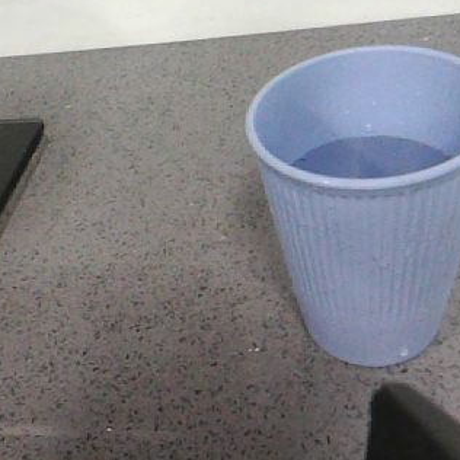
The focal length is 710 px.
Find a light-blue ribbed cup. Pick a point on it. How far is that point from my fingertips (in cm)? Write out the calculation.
Where the fingertips would meet: at (184, 441), depth: about 11.7 cm
Light-blue ribbed cup: at (373, 248), depth: about 23.1 cm
Forward = object depth - fingertip depth = 23.1 - 11.7 = 11.4 cm
Right of the fingertips: about 6.2 cm
Down from the fingertips: about -3.2 cm
Total distance = sqrt(forward^2 + right^2 + down^2) = sqrt(11.4^2 + 6.2^2 + (-3.2)^2) = 13.4 cm
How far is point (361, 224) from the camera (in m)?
0.224
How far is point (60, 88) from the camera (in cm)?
51.2
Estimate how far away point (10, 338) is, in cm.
34.2
